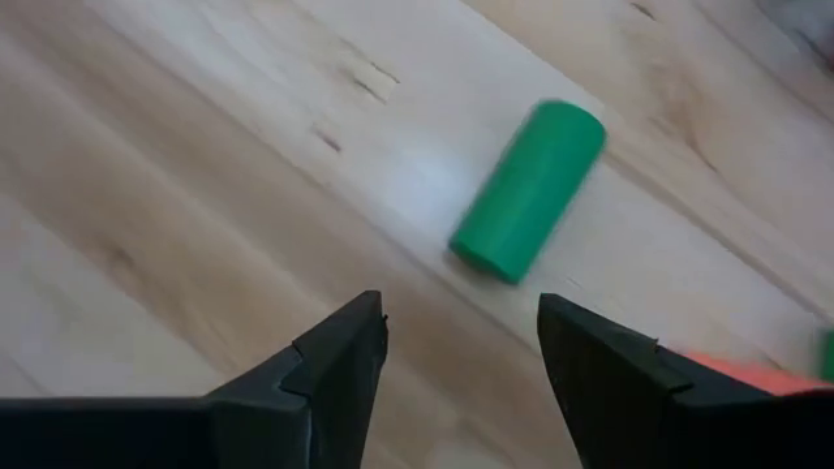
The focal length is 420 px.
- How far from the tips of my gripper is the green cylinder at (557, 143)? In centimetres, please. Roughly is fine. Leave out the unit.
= 7
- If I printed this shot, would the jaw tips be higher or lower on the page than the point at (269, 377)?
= higher
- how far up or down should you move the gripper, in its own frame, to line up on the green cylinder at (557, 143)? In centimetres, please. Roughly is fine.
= up: 4
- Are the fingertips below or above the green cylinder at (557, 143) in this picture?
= below
